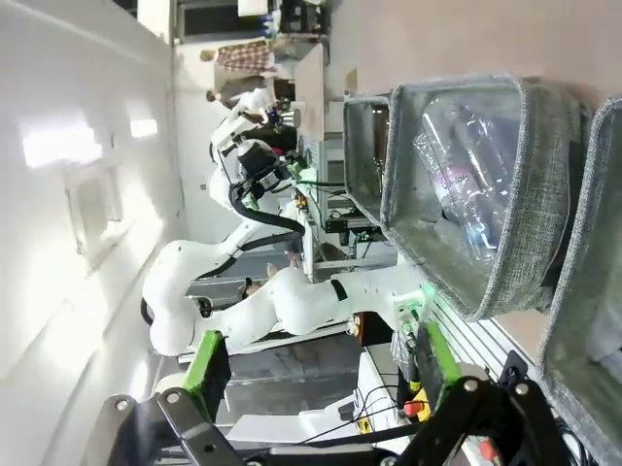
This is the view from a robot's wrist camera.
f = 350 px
[INFO] distance from camera to pixel [172, 73] (meters): 4.8
[INFO] depth reading for pixel [122, 357] (meters): 2.7
[INFO] estimated depth of pixel [548, 104] (meters): 0.2
[INFO] pixel [601, 247] distance from lens (meters): 0.2
[INFO] less depth (pixel [42, 88] vs pixel [116, 209]): pixel [42, 88]
[INFO] 3D distance between pixel [172, 73] and pixel [42, 88] (meters): 3.4
[INFO] direct distance pixel [601, 247]–pixel [548, 104] (meters): 0.1
